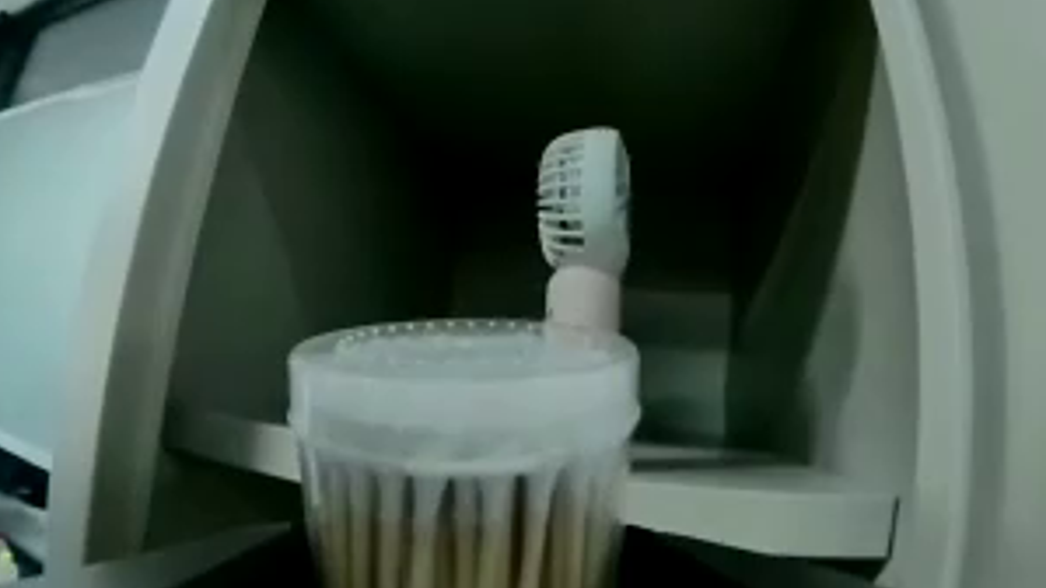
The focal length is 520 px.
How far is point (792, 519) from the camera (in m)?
0.142
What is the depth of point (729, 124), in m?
0.356
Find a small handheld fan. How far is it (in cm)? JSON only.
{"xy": [585, 169], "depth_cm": 18.7}
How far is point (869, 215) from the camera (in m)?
0.177
